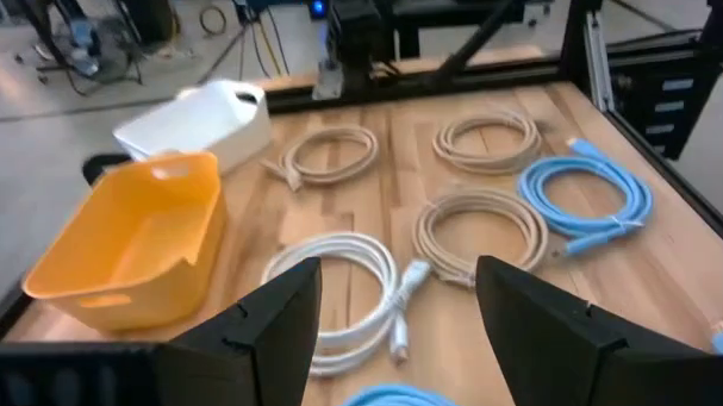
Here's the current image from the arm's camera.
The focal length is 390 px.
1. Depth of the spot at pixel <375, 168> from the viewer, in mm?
533
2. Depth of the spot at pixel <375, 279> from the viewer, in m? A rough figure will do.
0.39
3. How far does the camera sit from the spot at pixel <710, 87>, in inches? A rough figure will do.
24
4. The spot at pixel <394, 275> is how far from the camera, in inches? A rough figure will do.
15
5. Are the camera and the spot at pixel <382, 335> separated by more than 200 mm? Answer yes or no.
yes
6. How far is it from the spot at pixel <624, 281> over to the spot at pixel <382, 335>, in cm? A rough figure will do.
23
